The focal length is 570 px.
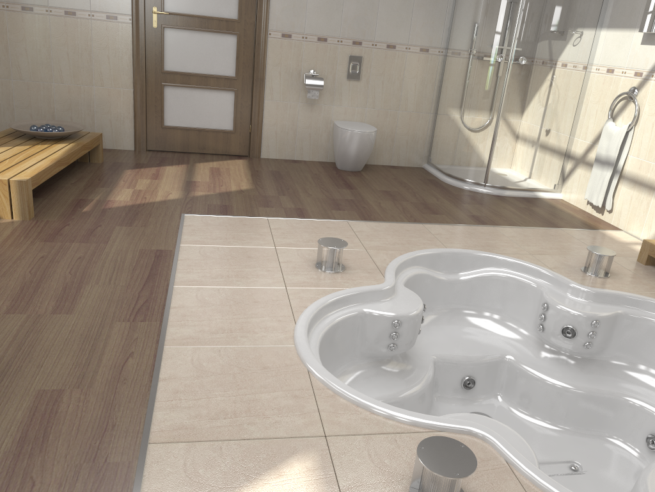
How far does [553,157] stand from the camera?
181 inches

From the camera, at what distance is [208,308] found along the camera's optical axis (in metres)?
2.30

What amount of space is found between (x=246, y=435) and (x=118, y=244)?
1573 millimetres

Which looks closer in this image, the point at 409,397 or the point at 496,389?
the point at 409,397

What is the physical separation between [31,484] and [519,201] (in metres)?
3.95

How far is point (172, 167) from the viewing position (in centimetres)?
440

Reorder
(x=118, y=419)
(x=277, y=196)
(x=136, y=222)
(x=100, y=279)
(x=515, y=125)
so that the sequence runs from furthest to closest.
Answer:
(x=515, y=125) → (x=277, y=196) → (x=136, y=222) → (x=100, y=279) → (x=118, y=419)

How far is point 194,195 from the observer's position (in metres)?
3.75

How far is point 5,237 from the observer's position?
109 inches

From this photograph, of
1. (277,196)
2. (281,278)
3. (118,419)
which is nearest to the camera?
(118,419)

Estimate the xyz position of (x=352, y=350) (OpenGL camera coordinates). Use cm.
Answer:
(11, -47, -258)

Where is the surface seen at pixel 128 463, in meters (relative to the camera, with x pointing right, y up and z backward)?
(-0.51, -0.56, -1.46)

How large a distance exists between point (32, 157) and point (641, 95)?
156 inches

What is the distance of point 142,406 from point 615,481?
2.09 meters

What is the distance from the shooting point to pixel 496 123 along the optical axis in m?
4.46

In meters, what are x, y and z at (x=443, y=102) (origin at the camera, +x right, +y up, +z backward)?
(1.02, 1.26, -5.00)

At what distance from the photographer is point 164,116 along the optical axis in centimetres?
480

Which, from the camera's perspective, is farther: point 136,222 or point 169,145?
point 169,145

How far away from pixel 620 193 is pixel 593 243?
0.66 metres

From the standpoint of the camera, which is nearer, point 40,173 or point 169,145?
point 40,173

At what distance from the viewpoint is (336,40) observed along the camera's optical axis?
189 inches

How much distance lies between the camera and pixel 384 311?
254 centimetres

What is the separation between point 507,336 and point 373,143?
7.18 ft
